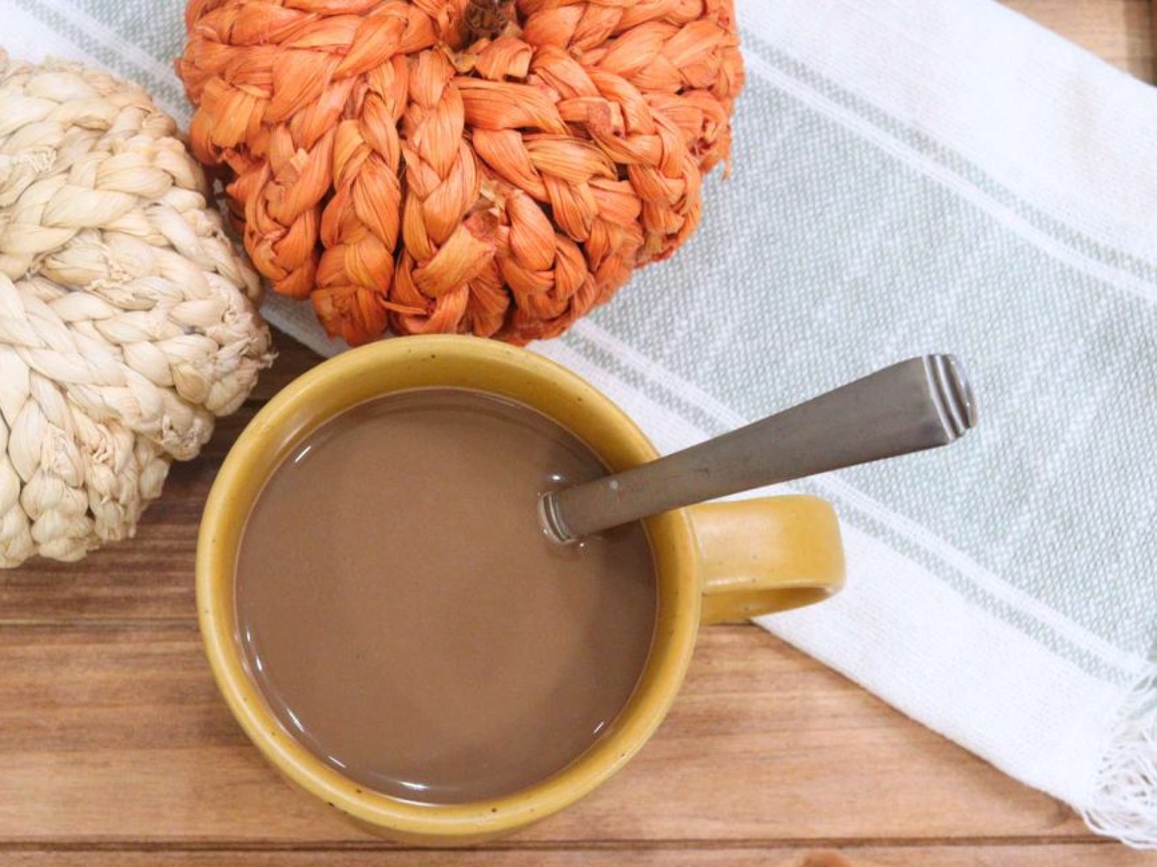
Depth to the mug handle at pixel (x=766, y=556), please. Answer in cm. 36.0cm
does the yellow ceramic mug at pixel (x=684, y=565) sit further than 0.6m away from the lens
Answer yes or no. no
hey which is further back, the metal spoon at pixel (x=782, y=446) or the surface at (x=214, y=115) the surface at (x=214, y=115)
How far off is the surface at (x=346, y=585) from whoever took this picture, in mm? 376mm
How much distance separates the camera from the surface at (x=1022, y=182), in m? 0.445m
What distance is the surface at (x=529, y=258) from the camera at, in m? 0.374m
